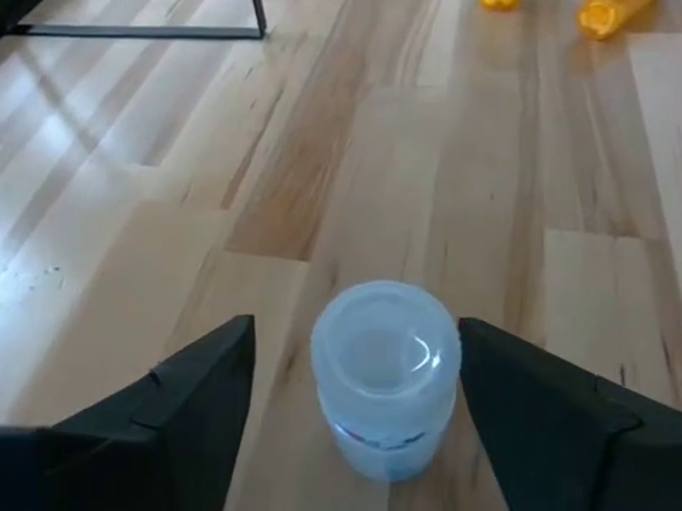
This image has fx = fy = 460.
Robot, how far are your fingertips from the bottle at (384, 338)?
5 millimeters
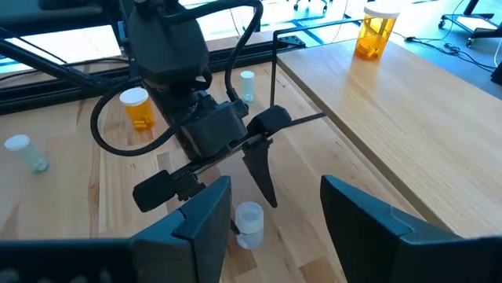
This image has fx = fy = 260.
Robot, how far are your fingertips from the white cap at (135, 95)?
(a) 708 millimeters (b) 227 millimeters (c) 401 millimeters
(c)
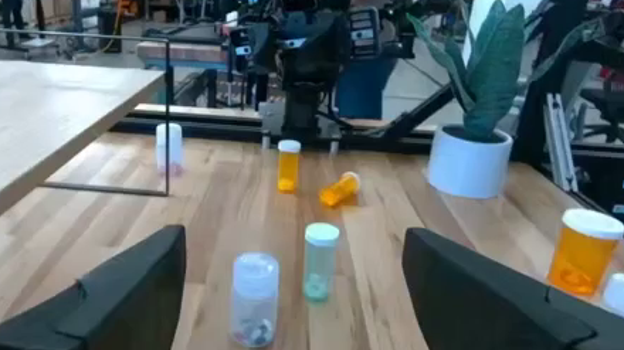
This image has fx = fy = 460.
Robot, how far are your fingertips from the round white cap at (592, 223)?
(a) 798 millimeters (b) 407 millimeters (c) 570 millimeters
(b)
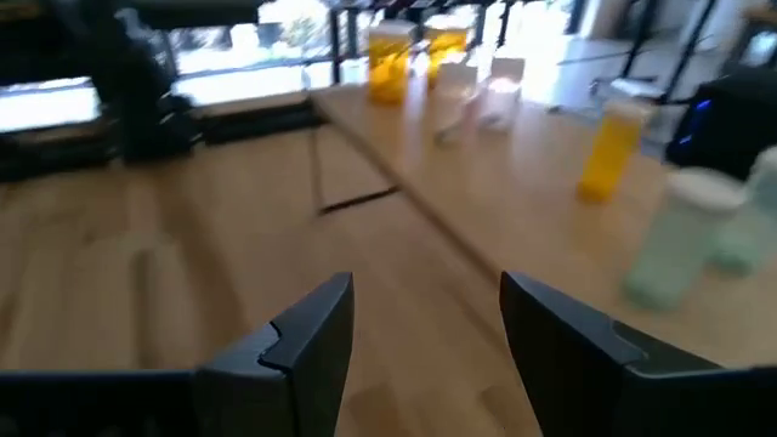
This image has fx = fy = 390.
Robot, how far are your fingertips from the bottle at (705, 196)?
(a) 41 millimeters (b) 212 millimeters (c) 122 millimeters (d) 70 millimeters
(c)
